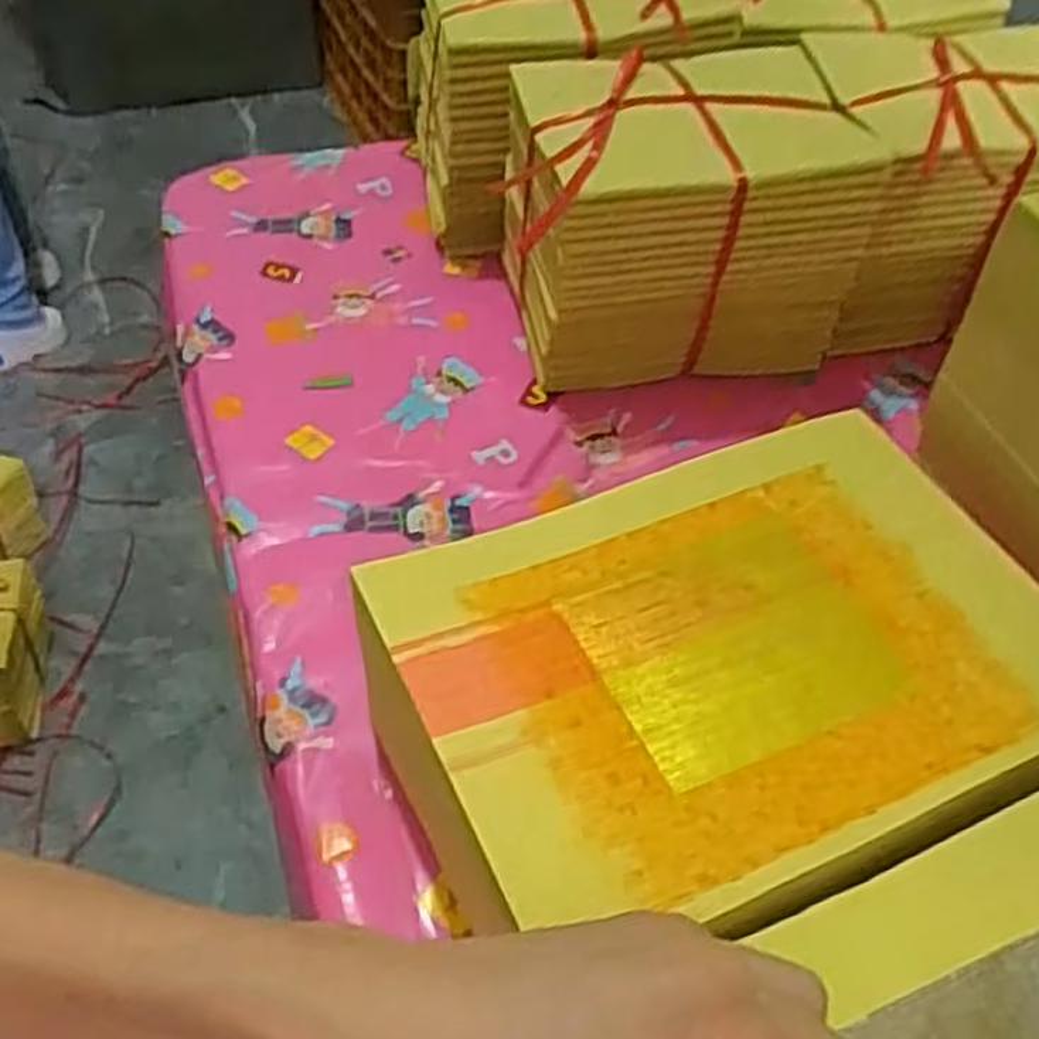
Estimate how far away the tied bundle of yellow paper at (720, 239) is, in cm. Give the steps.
Opposite edges: (504, 204), (884, 204)
True size: about 20.4 cm
Size in pixels = 884 - 504 = 380 px
Focal length: about 1100 px
Depth = focal length * true size / size in pixels = 1100 * 20.4 / 380 = 59.1 cm
